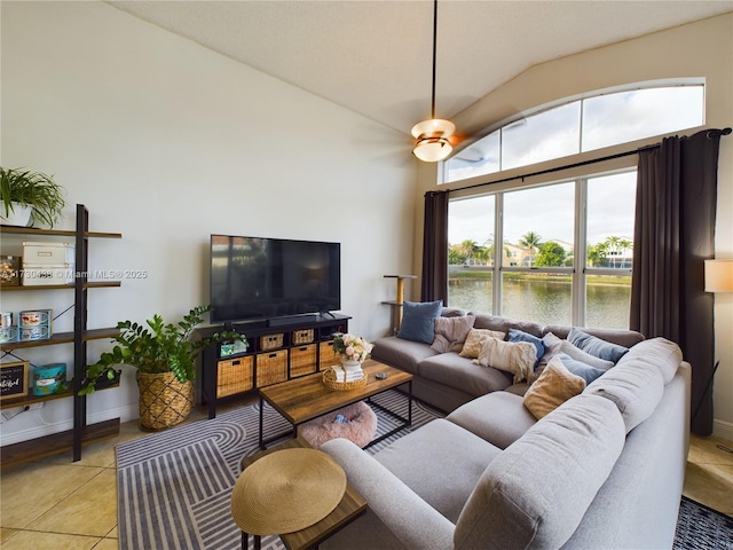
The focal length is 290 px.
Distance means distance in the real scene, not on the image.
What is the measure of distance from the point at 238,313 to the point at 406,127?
133 inches

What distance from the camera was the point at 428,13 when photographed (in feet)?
8.09

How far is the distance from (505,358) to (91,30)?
14.0ft

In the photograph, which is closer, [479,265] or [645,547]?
[645,547]

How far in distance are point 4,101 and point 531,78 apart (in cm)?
471

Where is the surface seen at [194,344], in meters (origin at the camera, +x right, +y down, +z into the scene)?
(-1.49, 0.60, 2.54)

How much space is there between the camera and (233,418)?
2.53m

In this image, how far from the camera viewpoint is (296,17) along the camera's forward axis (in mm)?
2510

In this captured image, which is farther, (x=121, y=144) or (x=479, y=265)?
(x=479, y=265)

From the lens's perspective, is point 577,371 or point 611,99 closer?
point 577,371

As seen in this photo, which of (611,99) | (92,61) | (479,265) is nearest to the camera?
(92,61)

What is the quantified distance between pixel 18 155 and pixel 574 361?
410 cm

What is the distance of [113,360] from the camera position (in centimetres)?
206

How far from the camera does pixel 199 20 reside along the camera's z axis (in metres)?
2.51

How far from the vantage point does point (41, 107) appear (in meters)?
2.14

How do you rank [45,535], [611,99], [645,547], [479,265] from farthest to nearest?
[479,265] > [611,99] > [45,535] > [645,547]

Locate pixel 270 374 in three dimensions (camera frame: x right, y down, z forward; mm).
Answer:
(-927, 960, 2842)

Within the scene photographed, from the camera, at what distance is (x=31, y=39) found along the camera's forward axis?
6.91 ft

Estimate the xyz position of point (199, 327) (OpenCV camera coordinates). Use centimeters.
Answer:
(-161, 50, 283)

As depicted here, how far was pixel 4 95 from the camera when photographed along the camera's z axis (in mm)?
2037

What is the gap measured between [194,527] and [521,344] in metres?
2.52

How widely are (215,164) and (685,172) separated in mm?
4115

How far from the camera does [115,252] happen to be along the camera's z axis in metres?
2.41
